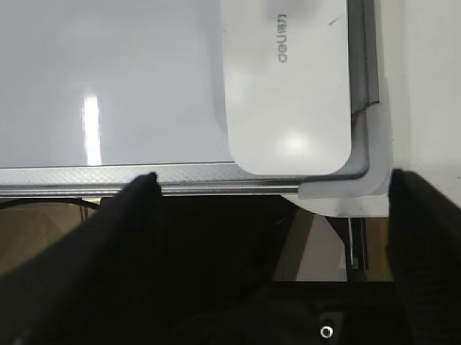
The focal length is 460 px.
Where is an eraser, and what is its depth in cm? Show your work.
Pixel: (286, 37)
Opposite edges: (221, 41), (347, 38)
Span in pixels = √((347 − 221)² + (41 − 38)²) = 126 px
Actual span ≈ 6.0 cm
Distance from the camera = focal length × actual span ÷ span in pixels = 460 × 6.0 ÷ 126 = 21.9 cm
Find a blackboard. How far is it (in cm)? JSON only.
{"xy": [95, 19], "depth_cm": 27.0}
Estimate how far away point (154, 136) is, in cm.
26.7
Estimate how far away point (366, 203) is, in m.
0.255
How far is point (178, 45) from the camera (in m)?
0.262
